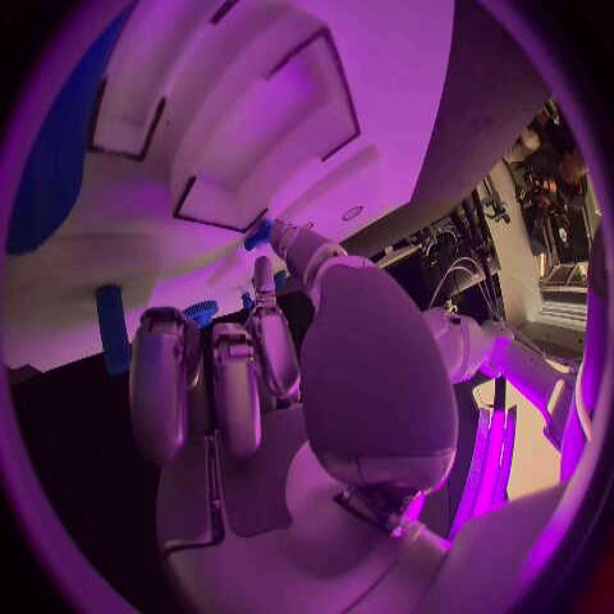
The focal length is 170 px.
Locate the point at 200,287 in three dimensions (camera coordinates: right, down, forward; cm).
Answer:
(-10.9, -1.6, 16.4)

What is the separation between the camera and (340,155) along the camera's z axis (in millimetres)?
87

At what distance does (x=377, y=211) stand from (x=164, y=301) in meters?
0.26

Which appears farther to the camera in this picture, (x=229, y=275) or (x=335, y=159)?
(x=229, y=275)

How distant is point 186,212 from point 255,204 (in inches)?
1.33

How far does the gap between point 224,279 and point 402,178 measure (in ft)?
0.68

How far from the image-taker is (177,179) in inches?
1.82

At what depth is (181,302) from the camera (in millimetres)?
168

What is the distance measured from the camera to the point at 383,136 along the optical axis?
79 millimetres

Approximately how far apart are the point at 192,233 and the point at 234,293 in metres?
0.16

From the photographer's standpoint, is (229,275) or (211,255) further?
(229,275)

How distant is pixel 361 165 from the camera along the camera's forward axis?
0.316ft

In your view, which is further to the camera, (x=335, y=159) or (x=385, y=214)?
(x=385, y=214)

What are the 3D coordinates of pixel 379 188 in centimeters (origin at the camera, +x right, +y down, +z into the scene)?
(7.2, -8.8, 13.7)

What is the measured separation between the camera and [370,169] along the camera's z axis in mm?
103

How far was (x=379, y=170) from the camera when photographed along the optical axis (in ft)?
0.36

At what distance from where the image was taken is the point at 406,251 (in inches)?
48.30

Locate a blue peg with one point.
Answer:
(113,326)
